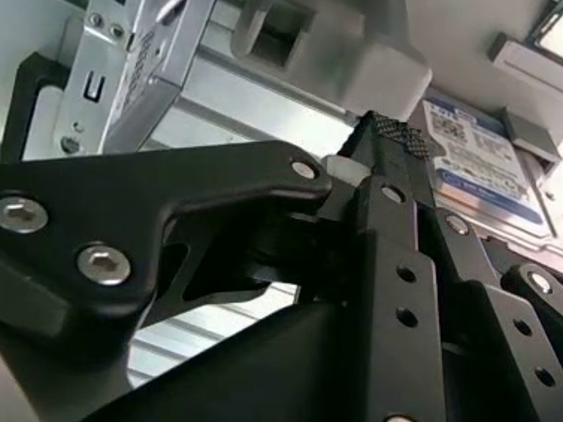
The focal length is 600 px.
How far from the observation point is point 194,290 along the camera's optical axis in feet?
0.342

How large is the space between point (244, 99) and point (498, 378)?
1.068 ft

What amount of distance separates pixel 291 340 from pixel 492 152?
10.23 inches

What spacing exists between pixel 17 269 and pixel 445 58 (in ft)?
1.048

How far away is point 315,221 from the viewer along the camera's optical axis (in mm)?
109

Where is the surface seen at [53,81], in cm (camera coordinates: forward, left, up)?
(21.0, 7.8, 4.5)

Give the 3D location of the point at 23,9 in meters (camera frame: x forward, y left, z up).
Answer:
(0.206, 0.087, 0.068)

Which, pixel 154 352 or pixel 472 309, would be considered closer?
pixel 472 309

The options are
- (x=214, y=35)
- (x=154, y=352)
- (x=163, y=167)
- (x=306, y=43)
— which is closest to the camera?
(x=163, y=167)

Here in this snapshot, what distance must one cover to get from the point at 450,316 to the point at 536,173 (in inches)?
9.50

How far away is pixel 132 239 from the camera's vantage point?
80 mm

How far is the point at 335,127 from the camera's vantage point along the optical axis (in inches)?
15.39

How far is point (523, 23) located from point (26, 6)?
25.9 cm

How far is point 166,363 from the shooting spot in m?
0.546

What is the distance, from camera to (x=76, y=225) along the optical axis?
0.257 feet

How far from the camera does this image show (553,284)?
0.377ft

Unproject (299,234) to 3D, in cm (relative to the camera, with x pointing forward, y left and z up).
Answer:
(10.9, -0.3, -0.4)

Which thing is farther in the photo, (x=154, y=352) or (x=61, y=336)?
(x=154, y=352)

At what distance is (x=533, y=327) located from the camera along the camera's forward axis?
92 millimetres

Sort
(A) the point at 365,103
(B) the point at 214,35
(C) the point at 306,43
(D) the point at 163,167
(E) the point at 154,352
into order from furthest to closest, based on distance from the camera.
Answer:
(E) the point at 154,352
(B) the point at 214,35
(C) the point at 306,43
(A) the point at 365,103
(D) the point at 163,167

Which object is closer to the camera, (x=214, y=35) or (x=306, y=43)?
(x=306, y=43)

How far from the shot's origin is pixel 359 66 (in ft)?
0.705
